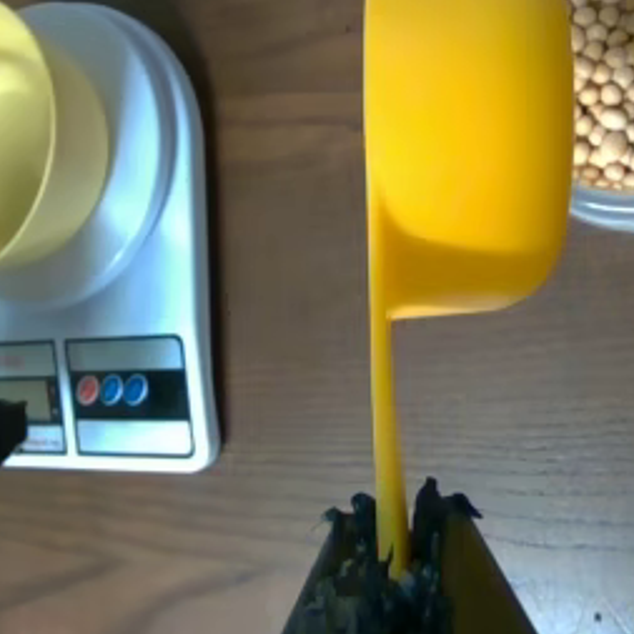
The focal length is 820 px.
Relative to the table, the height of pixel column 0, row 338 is 0.02 m.
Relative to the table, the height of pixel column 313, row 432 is 0.00 m.
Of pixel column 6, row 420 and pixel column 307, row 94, pixel column 307, row 94 is lower.
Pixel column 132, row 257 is 0.03 m above the table.
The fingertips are 0.23 m off the table.
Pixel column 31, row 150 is 0.04 m above the table.
